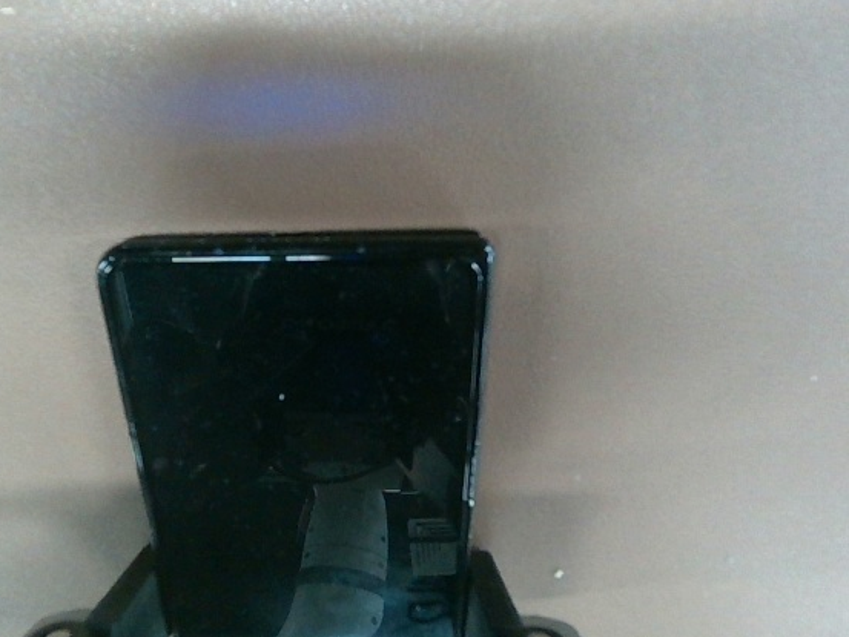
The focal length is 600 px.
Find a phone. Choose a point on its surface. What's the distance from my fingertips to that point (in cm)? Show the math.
Where the fingertips would meet: at (322, 571), depth ≈ 16.4 cm
Phone: at (298, 367), depth ≈ 11.6 cm
Forward = object depth − fingertip depth = 11.6 − 16.4 = -4.8 cm
Right of the fingertips ≈ -0.1 cm
Down from the fingertips ≈ -5.7 cm
Straight-line distance = √(forward² + right² + down²) = √((-4.8)² + (-0.1)² + (-5.7)²) = 7.5 cm
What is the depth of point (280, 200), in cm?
11.1
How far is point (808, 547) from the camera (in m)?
0.151
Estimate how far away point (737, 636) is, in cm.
16.5
